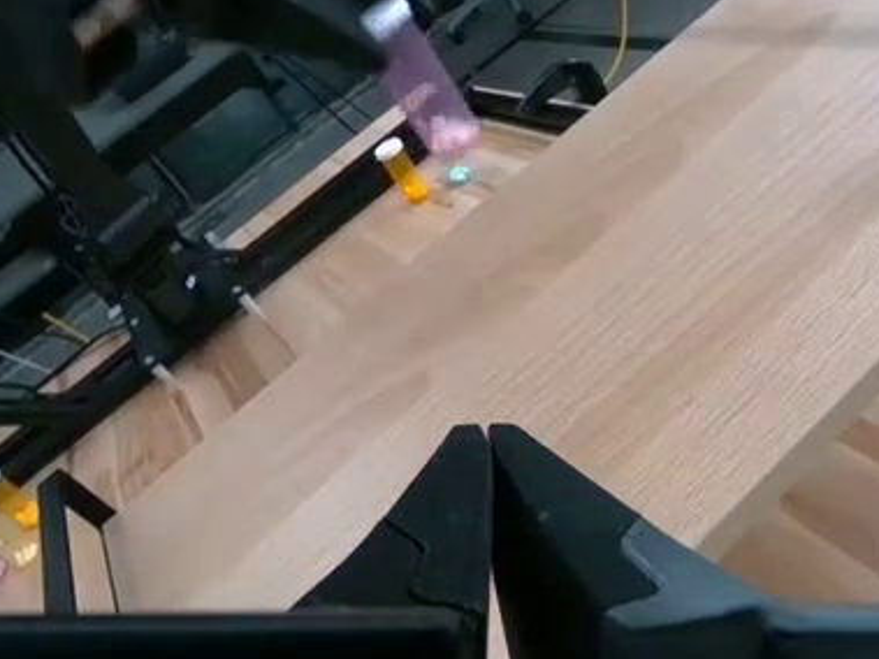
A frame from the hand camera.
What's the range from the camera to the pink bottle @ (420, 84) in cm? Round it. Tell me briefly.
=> The pink bottle @ (420, 84) sits 29 cm from the camera.
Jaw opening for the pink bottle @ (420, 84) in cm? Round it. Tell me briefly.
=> Side to side, the width of the pink bottle @ (420, 84) is about 2 cm.
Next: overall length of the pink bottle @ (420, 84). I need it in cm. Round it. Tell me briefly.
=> The physical length of the pink bottle @ (420, 84) comes to roughly 7 cm.
